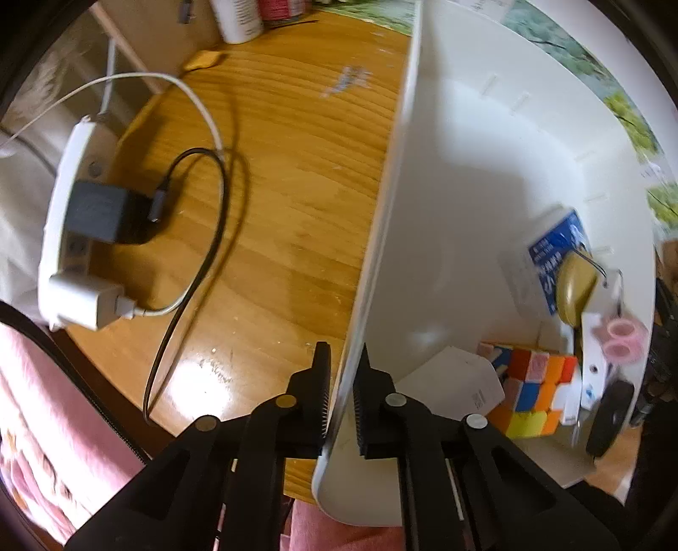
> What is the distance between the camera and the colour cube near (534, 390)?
14.2 cm
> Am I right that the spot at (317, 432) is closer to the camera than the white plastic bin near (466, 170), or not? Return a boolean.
True
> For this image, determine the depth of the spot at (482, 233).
21.5 cm
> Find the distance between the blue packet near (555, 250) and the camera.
16.8 cm
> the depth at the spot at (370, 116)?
21.9 cm
